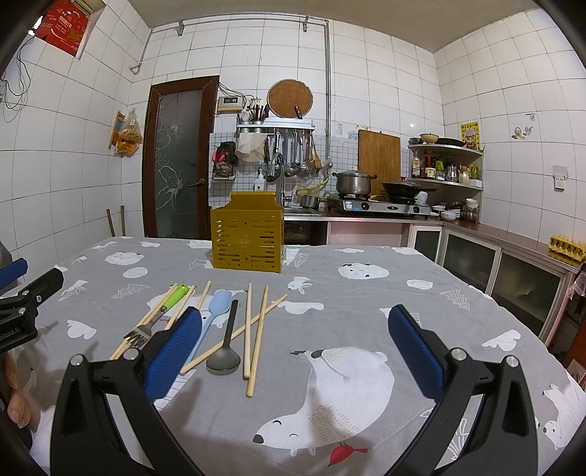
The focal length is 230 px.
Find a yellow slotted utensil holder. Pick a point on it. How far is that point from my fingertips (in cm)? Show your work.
Where the fingertips would meet: pixel (295, 302), depth ≈ 12.9 cm
Yellow slotted utensil holder: pixel (247, 239), depth ≈ 45.6 cm
Ahead = object depth - fingertip depth = 45.6 - 12.9 = 32.7 cm
Right of the fingertips ≈ -9.5 cm
Down from the fingertips ≈ -3.9 cm
Straight-line distance = sqrt(ahead^2 + right^2 + down^2) = sqrt(32.7^2 + (-9.5)^2 + (-3.9)^2) = 34.3 cm
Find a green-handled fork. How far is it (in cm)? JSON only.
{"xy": [161, 313], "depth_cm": 27.8}
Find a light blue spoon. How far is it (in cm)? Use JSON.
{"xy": [216, 314], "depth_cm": 29.5}
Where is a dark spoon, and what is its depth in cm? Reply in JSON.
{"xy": [225, 350], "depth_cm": 22.3}
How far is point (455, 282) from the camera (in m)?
0.388
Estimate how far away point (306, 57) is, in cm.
148.9
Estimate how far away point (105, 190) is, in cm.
130.2
